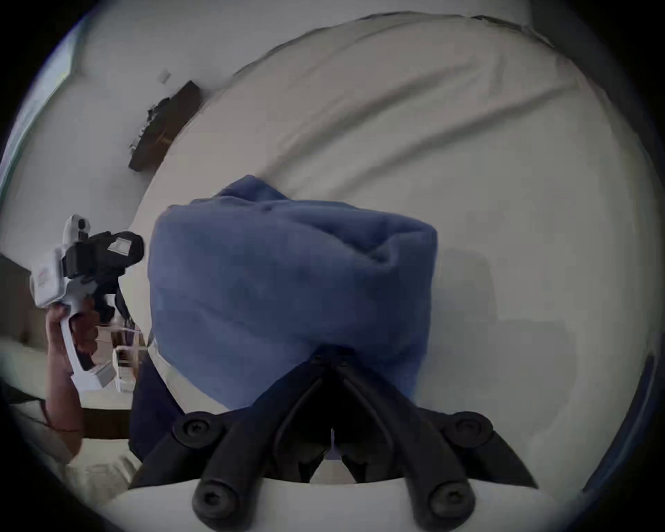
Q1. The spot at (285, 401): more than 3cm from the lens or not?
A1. yes

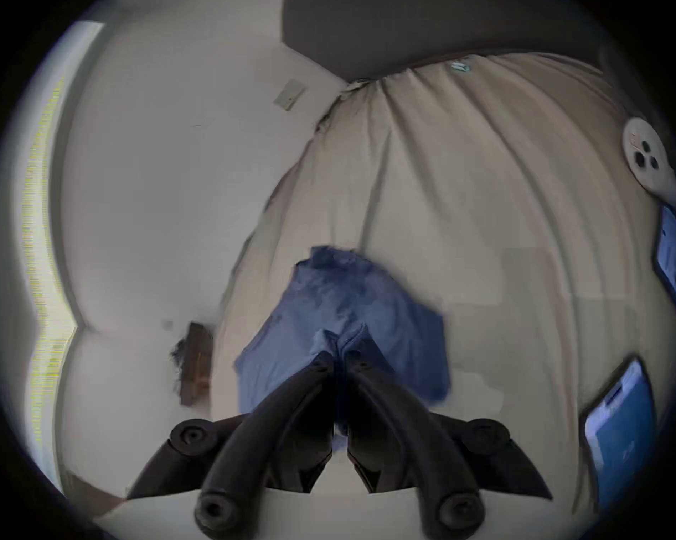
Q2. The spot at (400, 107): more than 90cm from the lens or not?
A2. no

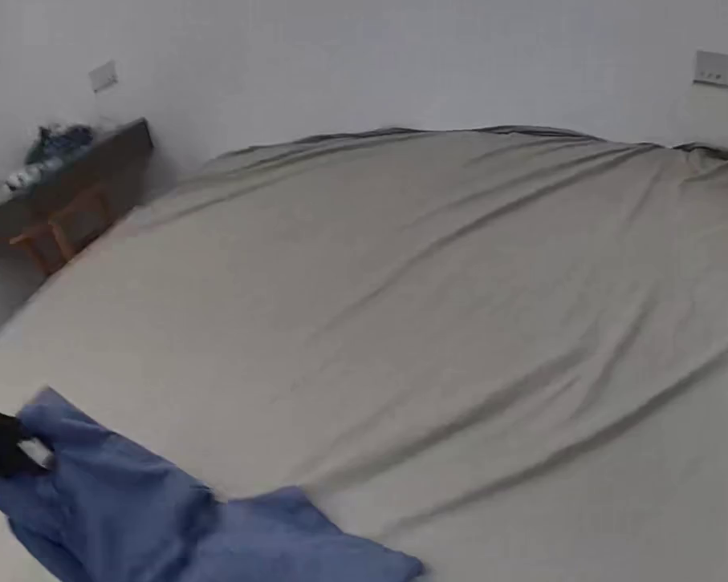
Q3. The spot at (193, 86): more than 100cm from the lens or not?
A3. yes

